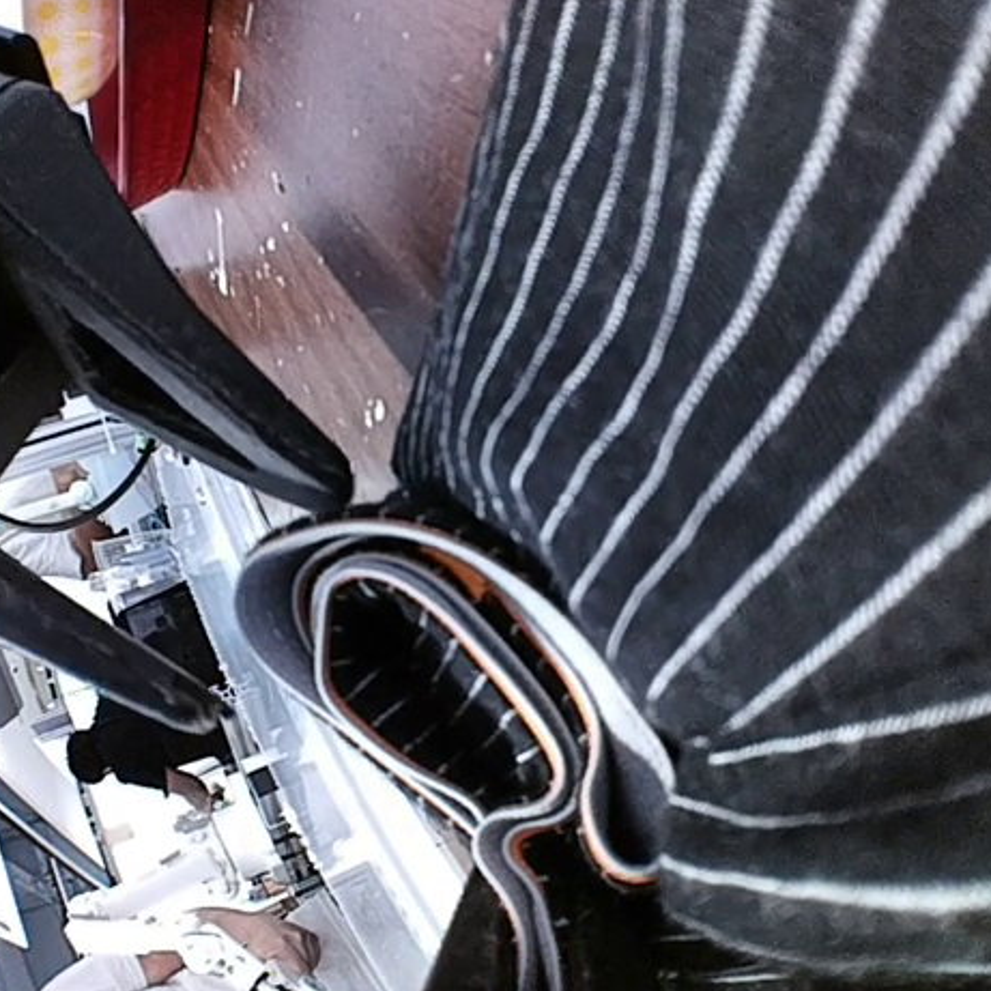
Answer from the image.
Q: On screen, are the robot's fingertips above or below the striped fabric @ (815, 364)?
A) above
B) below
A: B
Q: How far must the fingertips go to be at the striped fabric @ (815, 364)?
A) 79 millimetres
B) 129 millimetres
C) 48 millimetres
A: A
